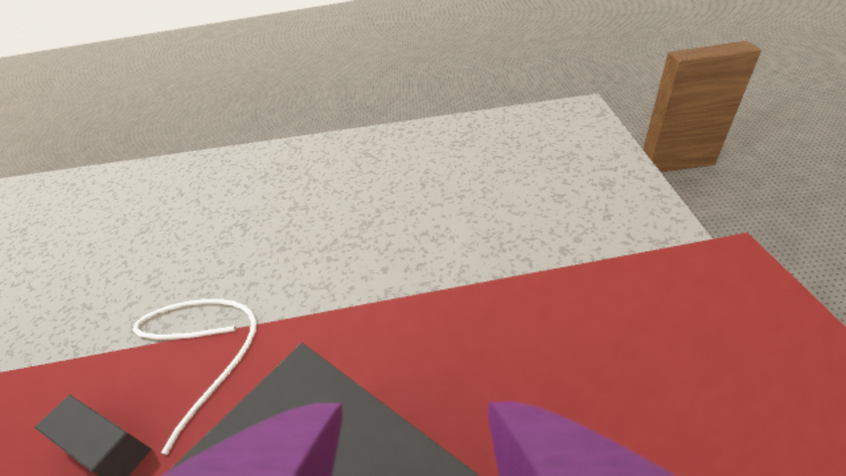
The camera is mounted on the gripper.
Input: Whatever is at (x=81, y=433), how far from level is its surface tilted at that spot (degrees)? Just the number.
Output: 0
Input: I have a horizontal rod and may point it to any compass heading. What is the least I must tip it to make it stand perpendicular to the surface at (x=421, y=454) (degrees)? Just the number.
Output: 90
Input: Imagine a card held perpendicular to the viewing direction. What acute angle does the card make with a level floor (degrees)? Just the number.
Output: 47
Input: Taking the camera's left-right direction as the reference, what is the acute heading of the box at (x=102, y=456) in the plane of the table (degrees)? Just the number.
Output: 26
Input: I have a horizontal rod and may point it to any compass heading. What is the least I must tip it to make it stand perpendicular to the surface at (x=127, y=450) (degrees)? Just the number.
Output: 0
